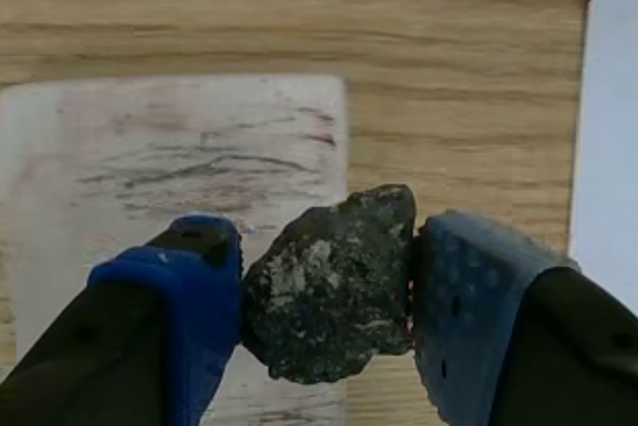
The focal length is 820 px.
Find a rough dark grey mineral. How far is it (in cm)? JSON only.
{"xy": [327, 290], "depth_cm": 12.9}
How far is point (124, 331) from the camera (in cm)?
10.0
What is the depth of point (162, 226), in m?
0.148
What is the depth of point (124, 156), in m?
0.144
